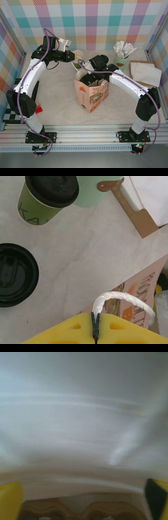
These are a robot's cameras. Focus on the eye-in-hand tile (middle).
What is the distance between the camera and the loose black lid at (5, 274)? No need to be exact. 36 cm
What is the distance between the camera and the takeout coffee at (49, 190)? No need to be exact. 34 cm
What is the distance between the camera and point (65, 192)? No need to be exact. 35 cm
What is the distance between the camera and point (55, 297)? No need to be exact. 42 cm
What is the distance between the camera and point (27, 219)? No need to be exact. 42 cm
What is the distance between the camera and point (55, 192)? No need to be exact. 34 cm
